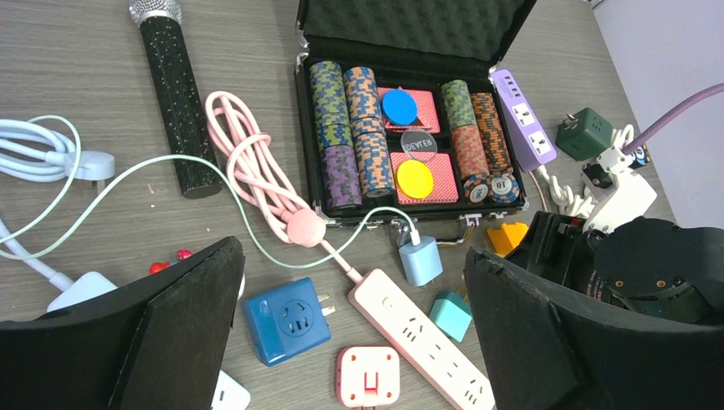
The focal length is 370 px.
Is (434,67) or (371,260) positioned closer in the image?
(371,260)

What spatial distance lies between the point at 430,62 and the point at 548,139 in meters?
0.222

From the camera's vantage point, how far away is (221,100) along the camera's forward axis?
37.9 centimetres

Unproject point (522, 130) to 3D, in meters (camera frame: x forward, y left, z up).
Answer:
(0.544, -0.237, 0.112)

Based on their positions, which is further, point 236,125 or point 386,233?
point 386,233

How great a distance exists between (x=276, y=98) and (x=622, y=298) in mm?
388

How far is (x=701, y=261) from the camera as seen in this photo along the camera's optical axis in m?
0.210

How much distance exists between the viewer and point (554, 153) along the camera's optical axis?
55.8cm

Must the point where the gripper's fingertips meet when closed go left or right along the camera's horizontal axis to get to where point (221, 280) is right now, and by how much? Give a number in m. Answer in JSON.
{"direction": "left", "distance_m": 0.044}

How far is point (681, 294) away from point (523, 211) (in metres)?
0.330

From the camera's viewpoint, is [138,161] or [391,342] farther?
[391,342]

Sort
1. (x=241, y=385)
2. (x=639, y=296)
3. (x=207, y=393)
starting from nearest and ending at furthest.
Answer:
(x=207, y=393)
(x=639, y=296)
(x=241, y=385)

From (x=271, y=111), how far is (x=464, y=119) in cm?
24.8

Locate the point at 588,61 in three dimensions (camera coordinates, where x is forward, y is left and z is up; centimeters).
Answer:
(72.9, -45.2, 28.9)

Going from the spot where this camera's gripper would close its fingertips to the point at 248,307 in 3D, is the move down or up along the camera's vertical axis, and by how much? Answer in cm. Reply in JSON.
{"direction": "down", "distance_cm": 6.7}

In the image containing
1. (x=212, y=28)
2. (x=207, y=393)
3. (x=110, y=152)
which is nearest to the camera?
(x=207, y=393)

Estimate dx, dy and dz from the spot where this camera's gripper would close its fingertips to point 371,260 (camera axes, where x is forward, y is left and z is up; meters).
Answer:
(0.278, -0.015, -0.044)

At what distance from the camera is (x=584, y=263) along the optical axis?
1.075 ft

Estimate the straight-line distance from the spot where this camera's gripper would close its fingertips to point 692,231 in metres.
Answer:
0.216

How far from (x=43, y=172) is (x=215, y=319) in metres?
0.307

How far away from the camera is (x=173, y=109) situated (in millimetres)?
355

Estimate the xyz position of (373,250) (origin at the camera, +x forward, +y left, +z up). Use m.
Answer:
(0.431, -0.014, -0.052)

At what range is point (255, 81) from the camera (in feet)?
1.430

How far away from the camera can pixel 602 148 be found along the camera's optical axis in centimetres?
58.1

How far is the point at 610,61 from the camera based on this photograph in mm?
763

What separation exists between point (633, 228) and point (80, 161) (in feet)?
1.432

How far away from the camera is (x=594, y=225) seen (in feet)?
1.090
